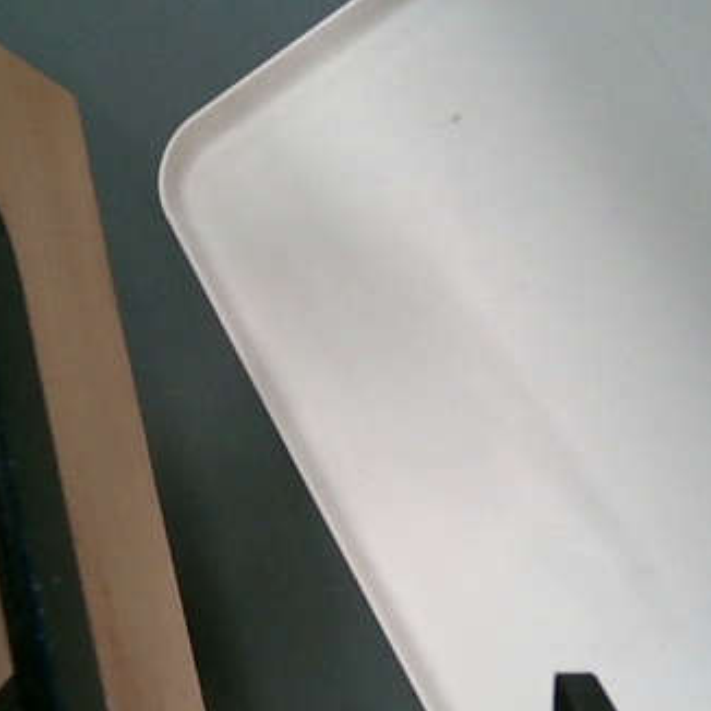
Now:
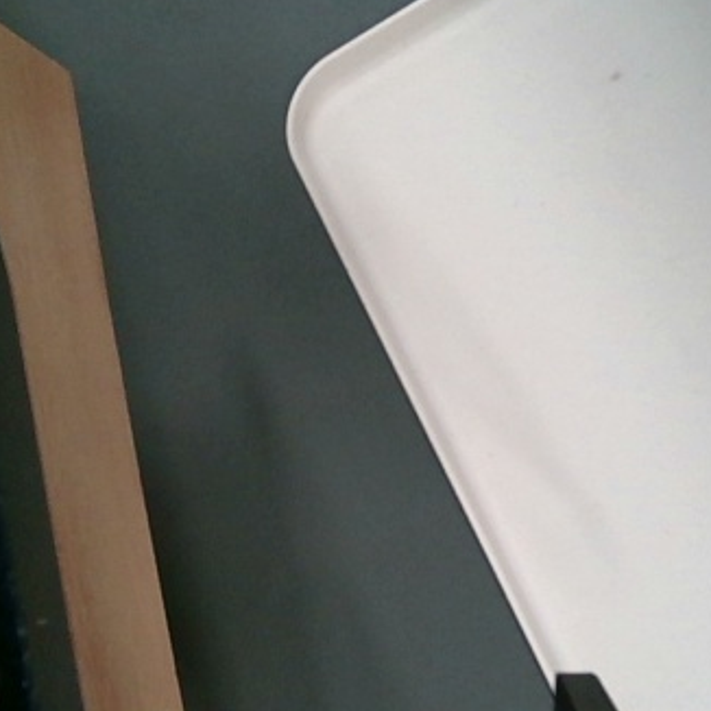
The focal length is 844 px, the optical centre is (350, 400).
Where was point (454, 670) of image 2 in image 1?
[338, 691]
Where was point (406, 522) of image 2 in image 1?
[287, 550]
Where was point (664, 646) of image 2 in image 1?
[530, 659]
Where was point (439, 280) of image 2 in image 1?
[306, 318]
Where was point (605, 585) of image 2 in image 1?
[472, 602]
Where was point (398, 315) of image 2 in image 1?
[270, 353]
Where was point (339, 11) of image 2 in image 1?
[206, 74]
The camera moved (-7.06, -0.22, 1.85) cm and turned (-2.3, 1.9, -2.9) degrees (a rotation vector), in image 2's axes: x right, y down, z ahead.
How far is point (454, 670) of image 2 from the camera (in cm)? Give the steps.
Match in image 1: (338, 691)
Lens distortion: small
Corrected for the turn = (338, 691) rotated by (2.3, -1.9, 2.9) degrees = (297, 652)
Disparity in x = 297 - 454 = -157 px
Pixels from centre = 297 - 350 = -53 px
Depth = (focal length × move right - pixels from centre × move ahead) / disparity = (844 × (-7.06) - (-53) × 1.85) / (-157) = (-5958.64 - (-98.05)) / (-157) = -5860.59 / (-157) = 37.3 cm
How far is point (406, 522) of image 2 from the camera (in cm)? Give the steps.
Match in image 1: (287, 550)
Lens distortion: small
Corrected for the turn = (287, 550) rotated by (2.3, -1.9, 2.9) degrees = (253, 512)
Disparity in x = 253 - 406 = -153 px
Pixels from centre = 253 - 350 = -97 px
Depth = (focal length × move right - pixels from centre × move ahead) / disparity = (844 × (-7.06) - (-97) × 1.85) / (-153) = (-5958.64 - (-179.45)) / (-153) = -5779.19 / (-153) = 37.8 cm
